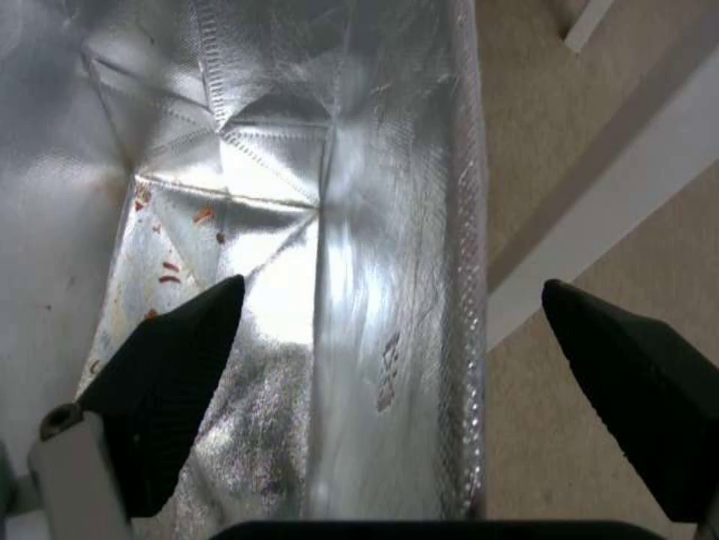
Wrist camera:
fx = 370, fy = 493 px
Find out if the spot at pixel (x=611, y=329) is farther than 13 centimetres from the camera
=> No.
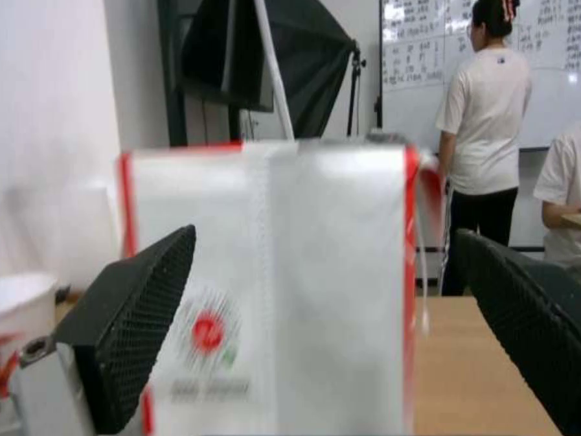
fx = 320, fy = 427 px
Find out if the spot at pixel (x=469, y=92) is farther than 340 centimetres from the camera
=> No.
